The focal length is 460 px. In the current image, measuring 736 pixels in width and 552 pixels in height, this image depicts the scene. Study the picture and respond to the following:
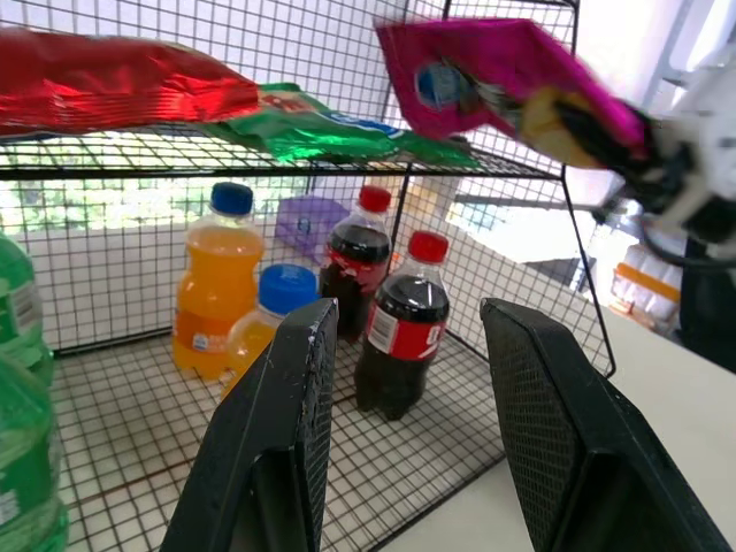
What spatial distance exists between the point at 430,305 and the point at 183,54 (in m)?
0.227

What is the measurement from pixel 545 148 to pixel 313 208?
383 millimetres

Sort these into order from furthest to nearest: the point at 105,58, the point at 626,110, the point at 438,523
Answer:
the point at 438,523 > the point at 626,110 > the point at 105,58

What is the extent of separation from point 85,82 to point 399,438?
1.006 feet

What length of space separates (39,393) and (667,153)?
0.305 metres

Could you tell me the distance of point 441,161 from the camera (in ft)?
0.801

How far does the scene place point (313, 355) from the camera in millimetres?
74

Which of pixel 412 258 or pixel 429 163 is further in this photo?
pixel 412 258

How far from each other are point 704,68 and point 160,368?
39.9 cm

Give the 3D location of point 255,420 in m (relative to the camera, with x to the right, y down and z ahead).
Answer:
(-0.015, 0.020, 0.062)

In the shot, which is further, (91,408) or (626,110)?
(91,408)

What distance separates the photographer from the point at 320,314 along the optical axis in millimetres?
86

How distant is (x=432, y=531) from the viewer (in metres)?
0.286

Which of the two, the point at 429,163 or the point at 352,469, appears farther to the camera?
the point at 352,469

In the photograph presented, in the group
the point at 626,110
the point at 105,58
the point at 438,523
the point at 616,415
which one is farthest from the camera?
the point at 438,523

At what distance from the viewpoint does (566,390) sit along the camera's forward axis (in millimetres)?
66

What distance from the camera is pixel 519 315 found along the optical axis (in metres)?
0.084

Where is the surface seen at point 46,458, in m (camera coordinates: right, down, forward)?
(-0.138, 0.078, 0.194)

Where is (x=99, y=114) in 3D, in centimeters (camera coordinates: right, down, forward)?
(-8.4, -5.1, 14.1)

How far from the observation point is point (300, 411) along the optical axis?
0.063 metres

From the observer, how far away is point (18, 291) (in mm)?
256

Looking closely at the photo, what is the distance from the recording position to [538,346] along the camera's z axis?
2.90 inches

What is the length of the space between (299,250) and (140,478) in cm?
33.8
